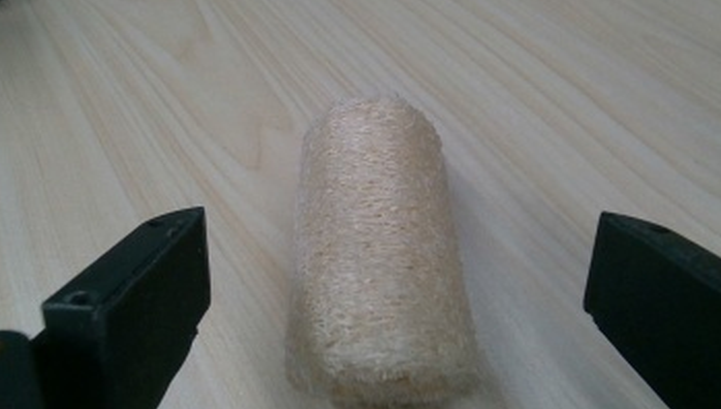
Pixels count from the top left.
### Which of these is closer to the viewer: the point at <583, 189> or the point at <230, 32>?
the point at <583, 189>

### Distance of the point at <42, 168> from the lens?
18.4 centimeters

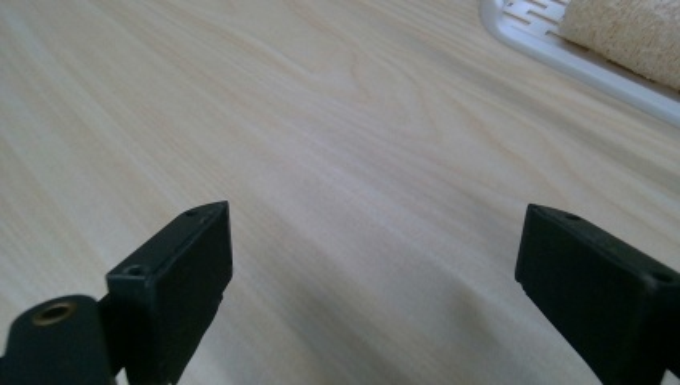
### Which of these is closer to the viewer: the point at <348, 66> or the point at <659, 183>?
the point at <659, 183>

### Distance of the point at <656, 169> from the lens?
14.1 centimeters

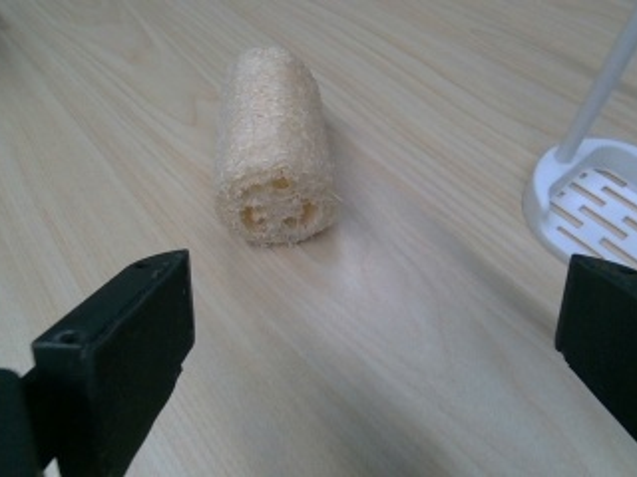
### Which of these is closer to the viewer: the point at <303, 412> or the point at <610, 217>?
the point at <303, 412>

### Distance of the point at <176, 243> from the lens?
19.6 centimeters

